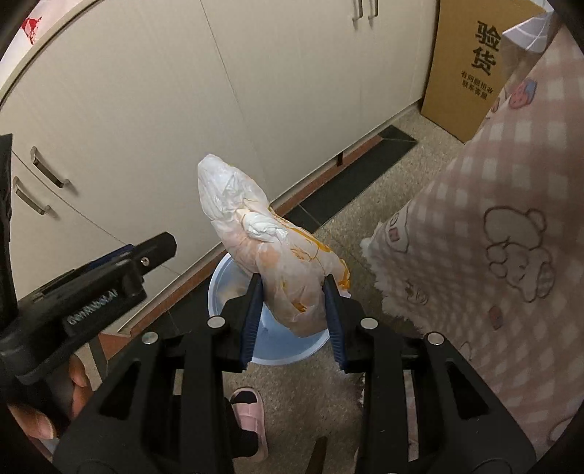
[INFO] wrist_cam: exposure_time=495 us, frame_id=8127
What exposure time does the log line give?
495 us
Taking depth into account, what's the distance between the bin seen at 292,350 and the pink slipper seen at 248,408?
321 millimeters.
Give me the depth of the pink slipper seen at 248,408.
450 millimeters.
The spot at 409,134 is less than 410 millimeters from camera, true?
Nope.
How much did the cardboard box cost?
Can't tell from the photo.
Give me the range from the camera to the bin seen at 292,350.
351 millimeters.
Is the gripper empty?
No, it is holding something.
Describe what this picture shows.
A black gripper holds a crumpled, pale piece of tissue-like material with orange marks above a round, pale container on the floor, with white cabinets on the left, a checked pinkish cloth on the right and a cardboard box at the back.
